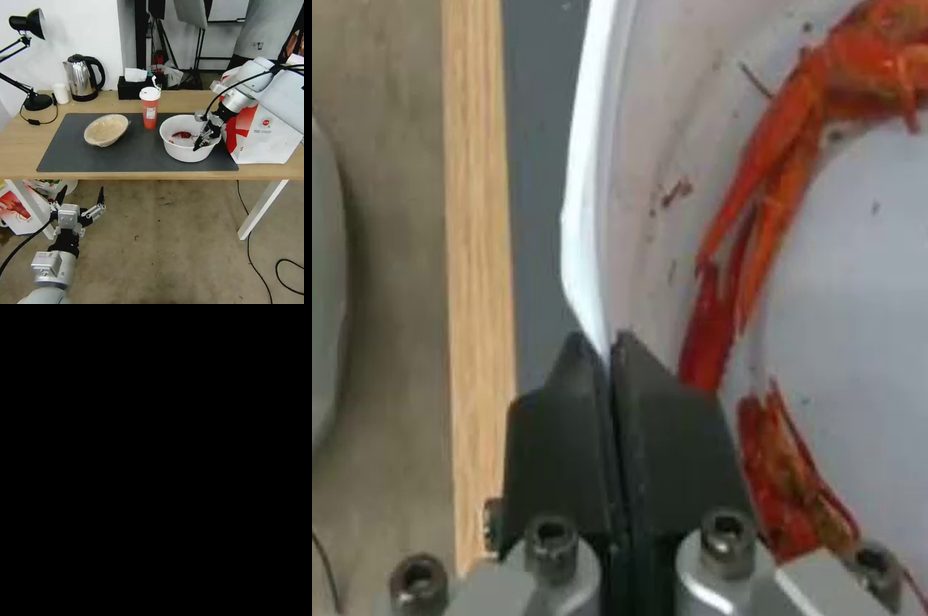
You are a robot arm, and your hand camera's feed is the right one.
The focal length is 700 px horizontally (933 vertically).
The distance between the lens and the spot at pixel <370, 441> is 103 cm.
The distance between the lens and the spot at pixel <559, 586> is 9 cm.
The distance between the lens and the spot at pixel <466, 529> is 23 cm.
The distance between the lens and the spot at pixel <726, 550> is 9 cm.
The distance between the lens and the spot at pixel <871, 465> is 20 cm.
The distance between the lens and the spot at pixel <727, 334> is 20 cm.
